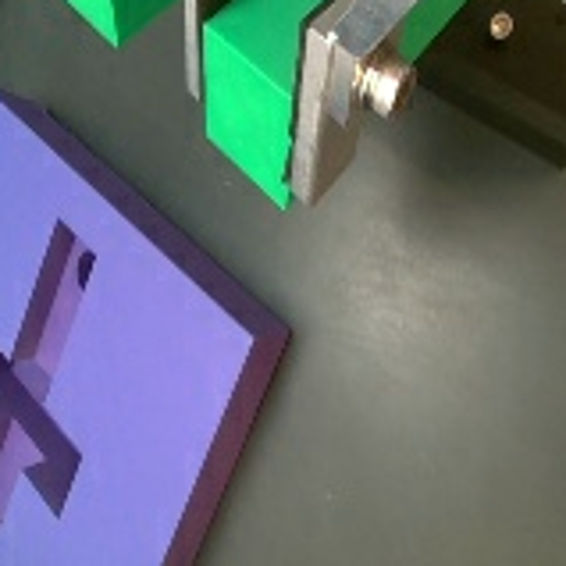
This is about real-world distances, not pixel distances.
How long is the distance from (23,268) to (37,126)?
69mm

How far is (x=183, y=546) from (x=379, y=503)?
0.11 metres

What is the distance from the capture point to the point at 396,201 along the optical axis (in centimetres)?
29.6

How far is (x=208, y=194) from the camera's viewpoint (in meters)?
0.34

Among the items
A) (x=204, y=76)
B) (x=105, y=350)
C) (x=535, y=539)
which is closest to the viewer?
(x=204, y=76)

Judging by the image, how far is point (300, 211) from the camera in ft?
1.03

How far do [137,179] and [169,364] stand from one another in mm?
116

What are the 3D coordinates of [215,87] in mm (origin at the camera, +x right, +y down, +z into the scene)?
(-19, -41, 153)

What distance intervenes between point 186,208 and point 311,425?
0.12m

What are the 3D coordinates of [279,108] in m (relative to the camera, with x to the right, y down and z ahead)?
(-0.001, -0.033, 0.139)

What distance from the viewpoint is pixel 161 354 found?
286 mm

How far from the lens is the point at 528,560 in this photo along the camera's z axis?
0.903 ft

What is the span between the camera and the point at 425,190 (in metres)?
0.29

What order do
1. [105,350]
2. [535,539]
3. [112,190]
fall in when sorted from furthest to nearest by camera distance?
[112,190] > [105,350] > [535,539]

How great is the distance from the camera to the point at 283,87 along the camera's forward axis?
0.450ft

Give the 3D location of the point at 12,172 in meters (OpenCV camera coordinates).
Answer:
(-0.166, -0.050, 0.325)

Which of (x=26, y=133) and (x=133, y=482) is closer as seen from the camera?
(x=133, y=482)

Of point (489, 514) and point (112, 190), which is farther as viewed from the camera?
point (112, 190)

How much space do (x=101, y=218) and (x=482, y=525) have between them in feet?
0.74

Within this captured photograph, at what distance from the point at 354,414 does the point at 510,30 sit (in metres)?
0.16

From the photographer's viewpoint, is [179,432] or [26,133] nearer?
[179,432]

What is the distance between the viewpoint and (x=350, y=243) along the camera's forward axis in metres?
0.30

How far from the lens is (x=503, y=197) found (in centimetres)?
27.8
